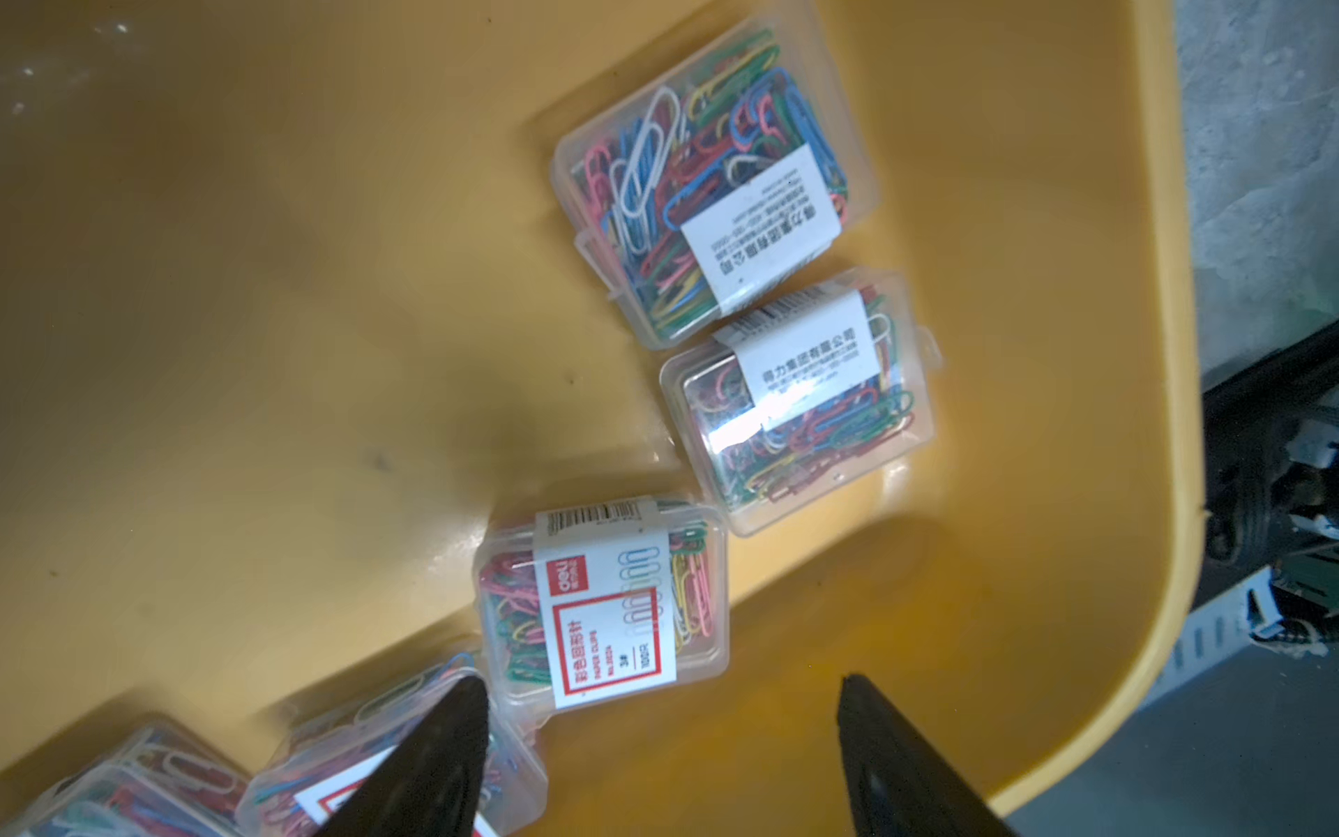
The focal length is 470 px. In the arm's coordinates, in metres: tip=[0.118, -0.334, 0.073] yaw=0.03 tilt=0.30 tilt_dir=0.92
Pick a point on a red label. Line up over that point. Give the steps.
Red label: at (601, 600)
Where the gripper would land: (638, 596)
Gap right in the image: about -0.010 m
Gap up in the image: about 0.000 m
Image right, in the arm's axes = (cos(yaw), sin(yaw)) = (cos(0.03), sin(0.03)) = (1.000, 0.030)
Image up, in the arm's axes = (-sin(yaw), cos(yaw)) = (-0.030, 1.000)
Move = gap right * image right + gap up * image up = -0.010 * (1.000, 0.030) + 0.000 * (-0.030, 1.000) = (-0.010, 0.000) m
Target = tip + move = (0.118, -0.334) + (-0.010, 0.000) = (0.108, -0.334) m
Length of the move = sqrt((-0.010)^2 + 0.000^2) = 0.010 m
Lined up before moving (within 0.02 m)? 0.010 < 0.02, so yes
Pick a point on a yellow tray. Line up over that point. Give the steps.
Yellow tray: at (291, 291)
Where the gripper would land: (638, 596)
Gap right in the image: about -0.085 m
Gap up in the image: about 0.076 m
Image right, in the arm's axes = (cos(yaw), sin(yaw)) = (cos(0.03), sin(0.03)) = (1.000, 0.030)
Image up, in the arm's axes = (-sin(yaw), cos(yaw)) = (-0.030, 1.000)
Move = gap right * image right + gap up * image up = -0.085 * (1.000, 0.030) + 0.076 * (-0.030, 1.000) = (-0.087, 0.073) m
Target = tip + move = (0.118, -0.334) + (-0.087, 0.073) = (0.031, -0.261) m
Length of the move = sqrt((-0.087)^2 + 0.073^2) = 0.114 m
Lined up before moving (within 0.02 m)? 0.114 >= 0.02, so no
